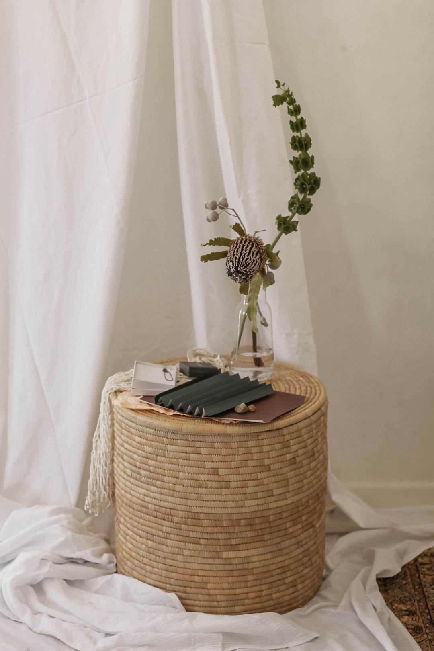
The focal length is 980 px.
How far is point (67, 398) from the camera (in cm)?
224.1
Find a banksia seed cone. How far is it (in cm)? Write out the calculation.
Location: (245, 258)
Edges: (235, 281), (255, 237)
Size in pixels = √((255 - 235)² + (281 - 237)²) = 48 px
Real size ≈ 9.7 cm
Distance from the camera = focal length · real size / size in pixels = 980 · 9.7 / 48 = 198.0 cm
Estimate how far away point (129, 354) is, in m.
2.345
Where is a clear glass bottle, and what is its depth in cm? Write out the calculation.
Location: (253, 342)
Edges: (252, 379), (261, 291)
Size in pixels = √((261 - 252)² + (379 - 291)²) = 88 px
Real size ≈ 18.4 cm
Distance from the camera = focal length · real size / size in pixels = 980 · 18.4 / 88 = 204.9 cm
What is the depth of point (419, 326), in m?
2.371
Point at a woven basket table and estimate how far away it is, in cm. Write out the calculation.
Location: (224, 504)
Edges: (115, 536), (326, 473)
Size in pixels = √((326 - 115)² + (536 - 473)²) = 220 px
Real size ≈ 42.7 cm
Distance from the camera = focal length · real size / size in pixels = 980 · 42.7 / 220 = 190.2 cm
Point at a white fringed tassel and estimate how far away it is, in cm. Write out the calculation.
Location: (105, 433)
Edges: (84, 508), (193, 348)
Size in pixels = √((193 - 84)² + (508 - 348)²) = 194 px
Real size ≈ 40.9 cm
Distance from the camera = focal length · real size / size in pixels = 980 · 40.9 / 194 = 206.6 cm
